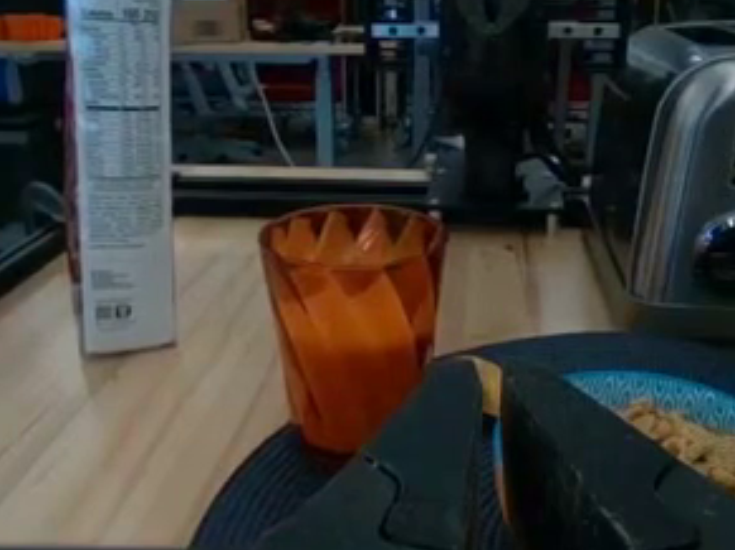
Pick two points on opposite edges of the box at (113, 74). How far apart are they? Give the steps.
Physical span: about 5.2 cm
Edges: (69, 75), (167, 74)
Span in the image = sqrt((167 - 69)^2 + (75 - 74)^2) = 98 px
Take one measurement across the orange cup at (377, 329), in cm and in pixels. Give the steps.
Physical span: about 7.5 cm
Edges: (276, 329), (433, 329)
Span in the image = 433 - 276 = 157 px
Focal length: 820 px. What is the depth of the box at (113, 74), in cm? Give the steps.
Depth = focal length * physical span / span in the image = 820 * 5.2 / 98 = 43.5 cm
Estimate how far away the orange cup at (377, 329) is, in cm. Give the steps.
Depth = focal length * physical span / span in the image = 820 * 7.5 / 157 = 39.2 cm
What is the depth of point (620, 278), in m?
0.559
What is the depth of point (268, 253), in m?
0.379
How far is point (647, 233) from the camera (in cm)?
51.5
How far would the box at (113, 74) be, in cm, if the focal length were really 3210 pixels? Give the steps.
Depth = focal length * physical span / span in the image = 3210 * 5.2 / 98 = 170.3 cm
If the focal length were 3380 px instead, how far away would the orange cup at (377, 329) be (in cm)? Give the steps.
Depth = focal length * physical span / span in the image = 3380 * 7.5 / 157 = 161.5 cm
